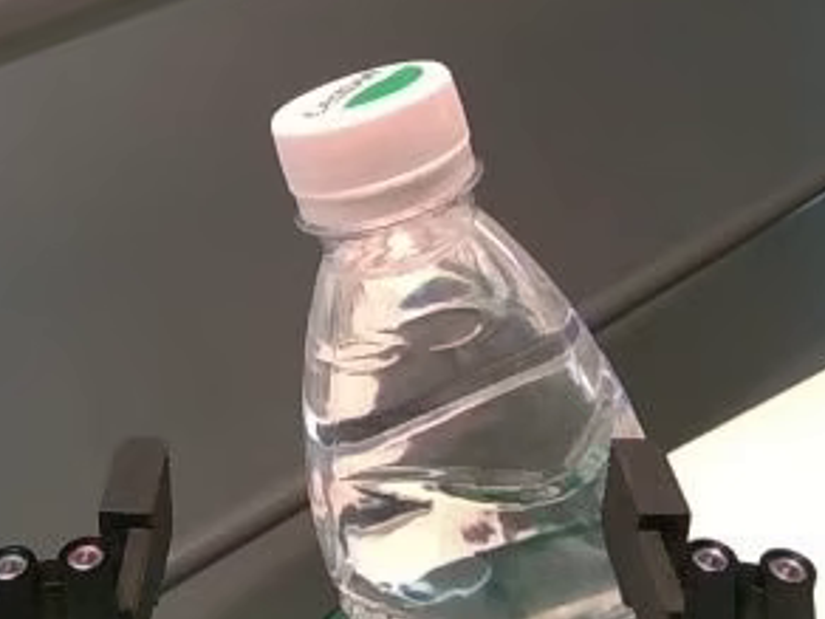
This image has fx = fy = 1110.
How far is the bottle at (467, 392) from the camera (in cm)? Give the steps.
Real size: about 5.0 cm
Endpoints: (307, 409), (613, 377)
Size in the image = sqrt((613 - 307)^2 + (409 - 377)^2) = 308 px
Distance = focal length * real size / size in the image = 1110 * 5.0 / 308 = 18.0 cm
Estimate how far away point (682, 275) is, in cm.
87.1
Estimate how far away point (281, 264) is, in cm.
94.0
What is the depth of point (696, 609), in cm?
13.4
